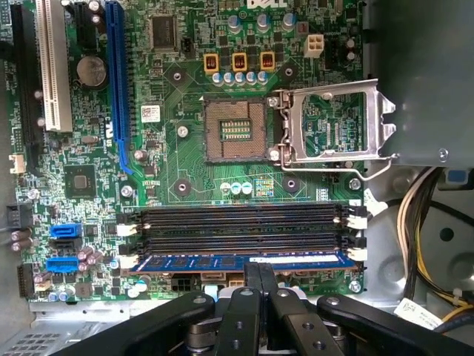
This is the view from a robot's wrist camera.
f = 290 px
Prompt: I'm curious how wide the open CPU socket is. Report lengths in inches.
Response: Maybe 1.6 in.

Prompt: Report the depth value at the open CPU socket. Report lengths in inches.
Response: About 7.8 in from the camera.

